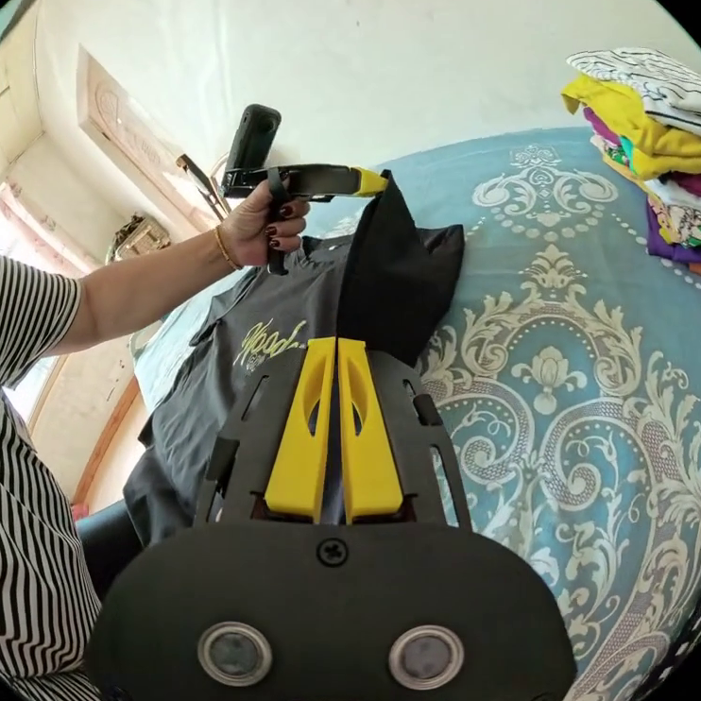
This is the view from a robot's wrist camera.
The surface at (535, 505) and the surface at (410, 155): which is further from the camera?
the surface at (410, 155)
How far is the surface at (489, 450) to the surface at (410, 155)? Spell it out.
seventy-nine centimetres
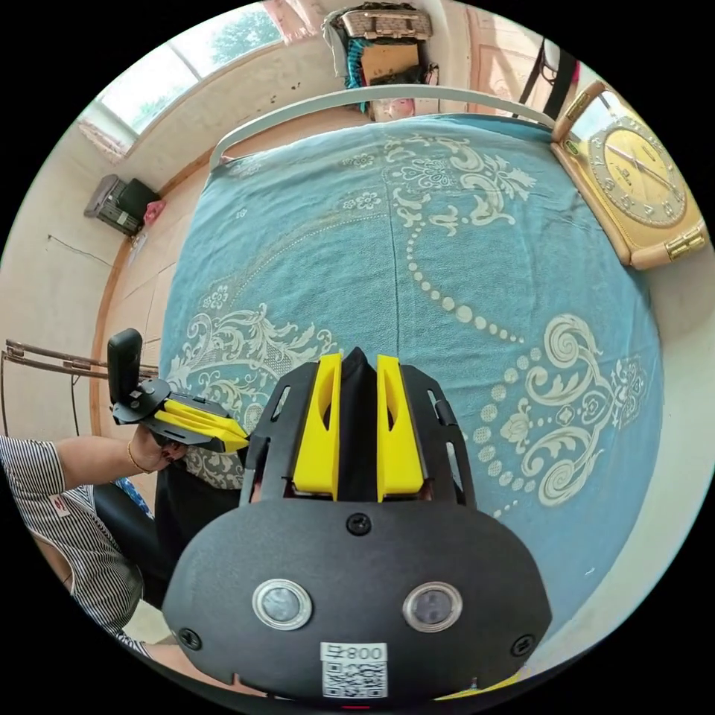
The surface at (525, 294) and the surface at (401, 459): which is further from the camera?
the surface at (525, 294)
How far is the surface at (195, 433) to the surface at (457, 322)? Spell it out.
thirty-five centimetres
